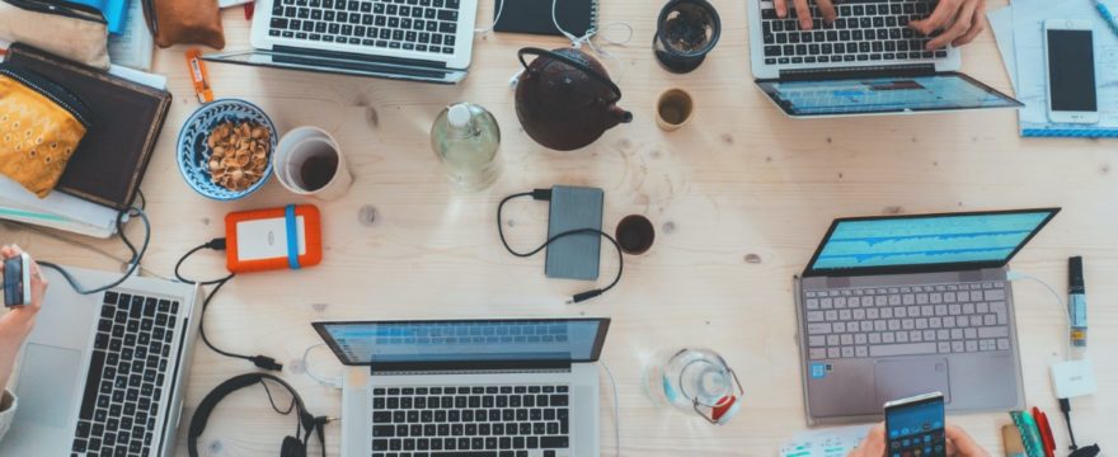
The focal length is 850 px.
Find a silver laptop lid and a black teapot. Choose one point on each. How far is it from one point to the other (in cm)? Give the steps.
Silver laptop lid: at (465, 342), depth ≈ 106.1 cm
Black teapot: at (567, 98), depth ≈ 103.9 cm
Difference across the image ≈ 32.7 cm
Depth difference = 106.1 − 103.9 = 2.2 cm
Straight-line distance = √(difference across the image² + depth difference²) = √(32.7² + 2.2²) = 32.8 cm
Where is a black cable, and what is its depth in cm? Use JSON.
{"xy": [206, 306], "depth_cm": 116.7}
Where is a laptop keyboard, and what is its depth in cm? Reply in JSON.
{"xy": [906, 320], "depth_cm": 116.1}
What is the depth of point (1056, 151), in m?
1.221
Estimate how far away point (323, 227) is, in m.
1.181
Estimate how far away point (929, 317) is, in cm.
116.2
